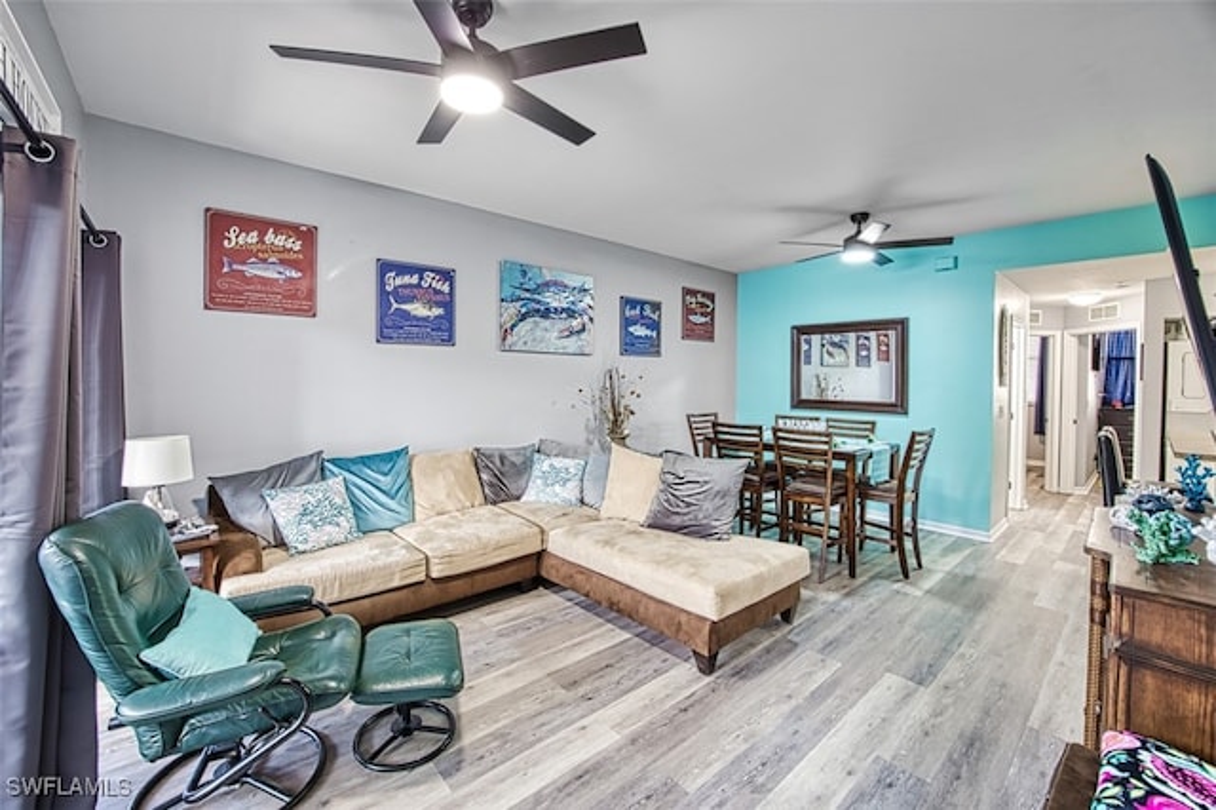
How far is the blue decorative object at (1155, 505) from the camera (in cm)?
181.2
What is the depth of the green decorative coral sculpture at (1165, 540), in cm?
144.7
